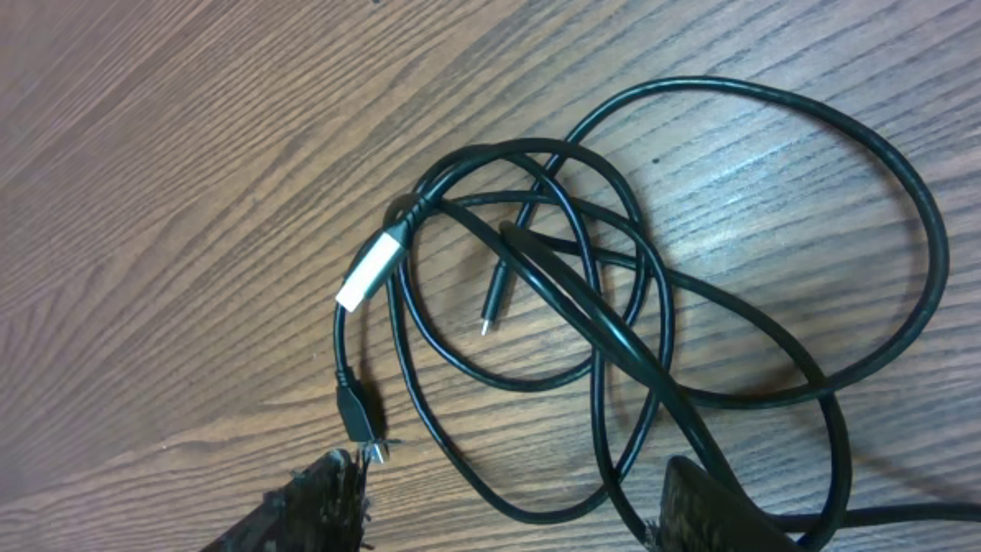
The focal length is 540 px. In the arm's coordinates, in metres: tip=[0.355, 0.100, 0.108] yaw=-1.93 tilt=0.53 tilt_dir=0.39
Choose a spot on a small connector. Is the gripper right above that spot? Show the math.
Small connector: pixel (368, 275)
Spot straight below the gripper: (635, 364)
Error right in the image ≈ -0.072 m
Error up in the image ≈ 0.035 m
Image right, in the arm's axes = (cos(yaw), sin(yaw)) = (cos(-1.93), sin(-1.93)) = (-0.352, -0.936)
Image up, in the arm's axes = (-sin(yaw), cos(yaw)) = (0.936, -0.352)
Move = error right × image right + error up × image up = -0.072 × (-0.352, -0.936) + 0.035 × (0.936, -0.352) = (0.058, 0.055) m
New position = tip + move = (0.355, 0.100) + (0.058, 0.055) = (0.413, 0.155) m
Distance to move = √(0.058² + 0.055²) = 0.080 m
Lined up (within 0.02 m)? 0.080 ≥ 0.02, so no
